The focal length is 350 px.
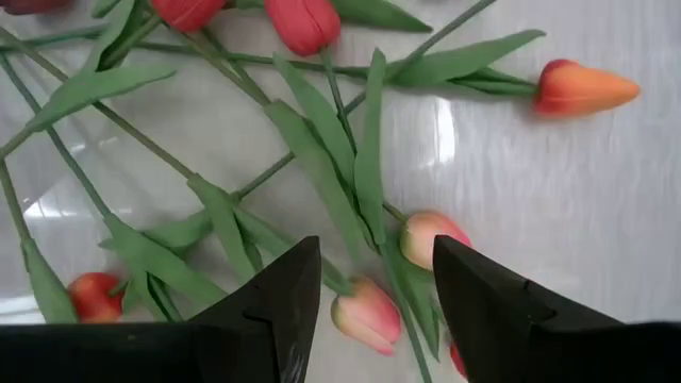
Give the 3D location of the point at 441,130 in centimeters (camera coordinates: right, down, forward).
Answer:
(6.0, -4.0, 21.7)

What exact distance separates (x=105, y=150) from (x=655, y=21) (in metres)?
0.361

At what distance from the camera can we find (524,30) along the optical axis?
208mm

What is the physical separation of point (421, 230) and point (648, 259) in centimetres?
14.4

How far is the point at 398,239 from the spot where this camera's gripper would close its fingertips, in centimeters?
10.2

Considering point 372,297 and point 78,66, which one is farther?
point 78,66

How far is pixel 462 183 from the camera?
0.713 ft

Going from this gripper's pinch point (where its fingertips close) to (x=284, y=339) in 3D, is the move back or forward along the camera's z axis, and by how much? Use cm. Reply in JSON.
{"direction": "back", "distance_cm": 4.5}

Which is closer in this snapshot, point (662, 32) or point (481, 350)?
point (481, 350)

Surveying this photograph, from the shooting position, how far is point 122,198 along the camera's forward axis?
240mm

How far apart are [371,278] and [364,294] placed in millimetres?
25

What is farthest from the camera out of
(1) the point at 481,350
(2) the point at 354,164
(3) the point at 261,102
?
(3) the point at 261,102

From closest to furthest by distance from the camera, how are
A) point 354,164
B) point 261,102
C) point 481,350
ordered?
point 481,350, point 354,164, point 261,102

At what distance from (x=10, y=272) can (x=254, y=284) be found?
298 mm

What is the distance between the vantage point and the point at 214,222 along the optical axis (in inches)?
8.68

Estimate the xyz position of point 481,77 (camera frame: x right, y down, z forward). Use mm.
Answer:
(81, -70, 204)

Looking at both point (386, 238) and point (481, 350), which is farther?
point (386, 238)

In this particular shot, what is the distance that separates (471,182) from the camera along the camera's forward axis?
21.7 cm

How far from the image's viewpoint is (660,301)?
0.686 feet

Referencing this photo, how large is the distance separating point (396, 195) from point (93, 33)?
23.4cm

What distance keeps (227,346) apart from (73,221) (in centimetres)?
27.5

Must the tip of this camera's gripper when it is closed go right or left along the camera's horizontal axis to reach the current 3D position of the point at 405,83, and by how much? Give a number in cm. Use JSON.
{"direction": "right", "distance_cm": 2.6}

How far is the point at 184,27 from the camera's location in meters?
0.198

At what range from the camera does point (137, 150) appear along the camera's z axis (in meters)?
0.238

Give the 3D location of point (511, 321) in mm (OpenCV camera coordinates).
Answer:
(31, 24, 64)

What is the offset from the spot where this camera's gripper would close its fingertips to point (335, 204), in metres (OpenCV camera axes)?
(-0.016, -0.012, 0.087)

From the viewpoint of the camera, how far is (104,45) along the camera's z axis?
20.5 centimetres
